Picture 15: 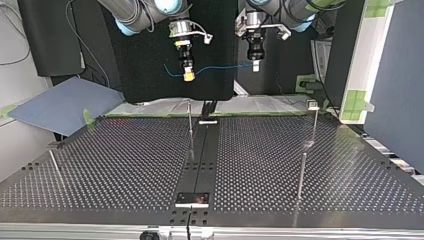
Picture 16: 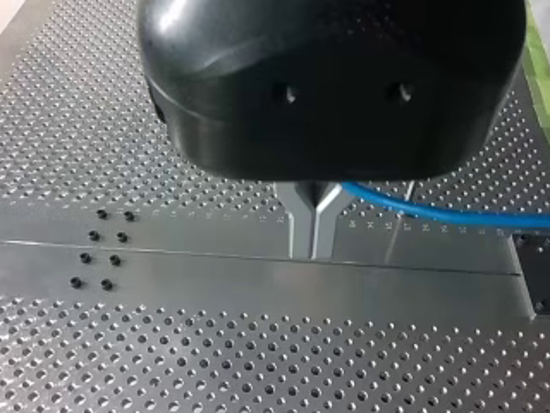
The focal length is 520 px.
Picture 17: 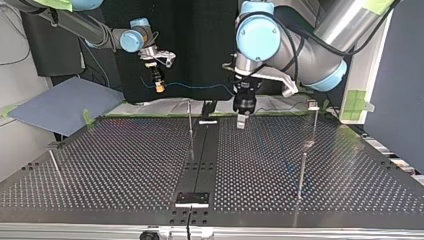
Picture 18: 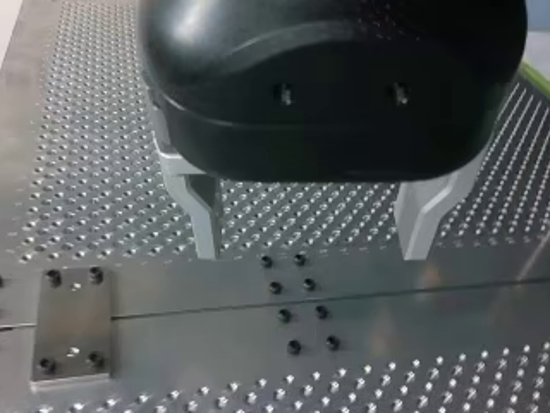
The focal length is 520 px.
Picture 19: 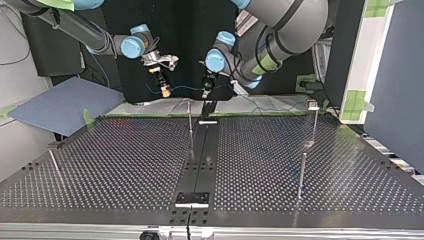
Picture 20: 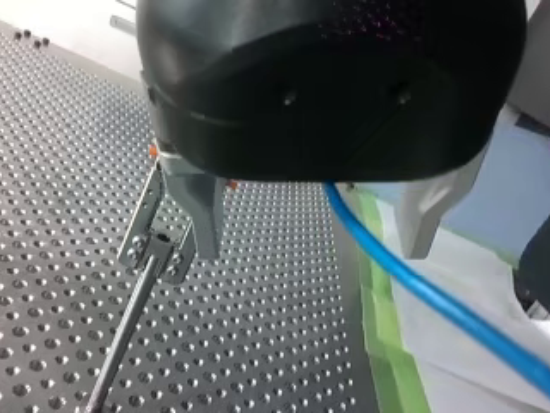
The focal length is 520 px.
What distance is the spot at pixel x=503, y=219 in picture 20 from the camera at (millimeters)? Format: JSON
{"value_mm": 1025}
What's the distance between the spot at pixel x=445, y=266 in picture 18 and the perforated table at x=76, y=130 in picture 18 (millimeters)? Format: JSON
{"value_mm": 407}
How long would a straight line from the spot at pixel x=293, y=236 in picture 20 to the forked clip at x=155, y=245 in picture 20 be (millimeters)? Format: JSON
{"value_mm": 367}
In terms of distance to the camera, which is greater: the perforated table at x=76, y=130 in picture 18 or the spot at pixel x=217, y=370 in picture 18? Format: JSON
{"value": "perforated table at x=76, y=130 in picture 18"}
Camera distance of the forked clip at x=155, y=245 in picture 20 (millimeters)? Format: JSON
{"value_mm": 238}
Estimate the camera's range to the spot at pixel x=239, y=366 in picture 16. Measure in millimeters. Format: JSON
{"value_mm": 462}
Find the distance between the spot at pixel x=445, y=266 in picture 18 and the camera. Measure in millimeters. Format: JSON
{"value_mm": 484}
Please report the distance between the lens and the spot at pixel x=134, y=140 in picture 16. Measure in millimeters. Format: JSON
{"value_mm": 662}
